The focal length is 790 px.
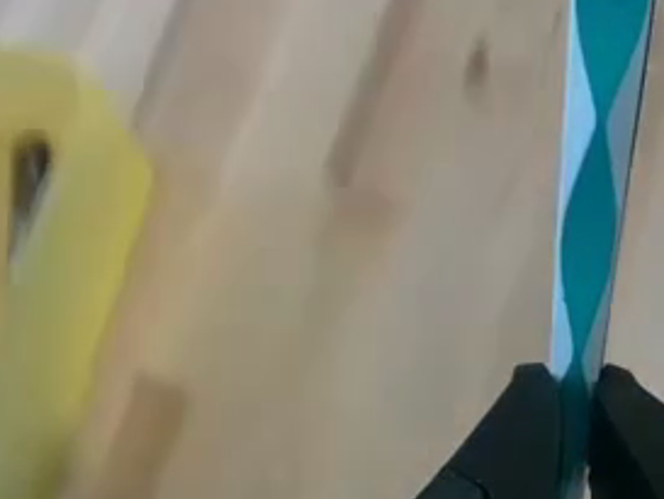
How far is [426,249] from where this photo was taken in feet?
1.033

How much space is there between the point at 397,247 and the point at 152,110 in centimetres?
13.0

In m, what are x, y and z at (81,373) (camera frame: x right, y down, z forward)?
(-0.095, 0.049, 0.334)

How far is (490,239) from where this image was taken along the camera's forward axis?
1.013 ft

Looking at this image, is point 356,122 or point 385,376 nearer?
point 385,376

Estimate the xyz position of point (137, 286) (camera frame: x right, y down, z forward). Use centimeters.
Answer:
(-7.7, 1.5, 34.6)

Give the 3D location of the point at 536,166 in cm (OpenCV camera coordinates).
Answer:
(8.3, -3.4, 31.2)

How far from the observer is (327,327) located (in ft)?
1.042

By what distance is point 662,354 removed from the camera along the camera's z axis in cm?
27.6

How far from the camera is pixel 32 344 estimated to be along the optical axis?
0.306 metres

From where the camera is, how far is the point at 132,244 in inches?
13.86

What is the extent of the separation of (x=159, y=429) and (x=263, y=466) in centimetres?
4.5

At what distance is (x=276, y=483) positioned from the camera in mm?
306

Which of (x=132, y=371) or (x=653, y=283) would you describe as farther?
(x=132, y=371)

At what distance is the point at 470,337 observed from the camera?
29.9 centimetres

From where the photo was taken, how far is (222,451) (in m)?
0.315

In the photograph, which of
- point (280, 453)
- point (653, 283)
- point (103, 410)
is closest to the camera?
point (653, 283)

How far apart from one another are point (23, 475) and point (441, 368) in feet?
0.513

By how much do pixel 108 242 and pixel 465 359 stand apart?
0.489 feet

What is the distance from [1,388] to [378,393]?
0.128m

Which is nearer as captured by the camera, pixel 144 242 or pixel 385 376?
pixel 385 376

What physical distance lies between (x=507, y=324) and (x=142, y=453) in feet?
0.491

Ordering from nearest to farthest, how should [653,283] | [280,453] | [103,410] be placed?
[653,283], [280,453], [103,410]
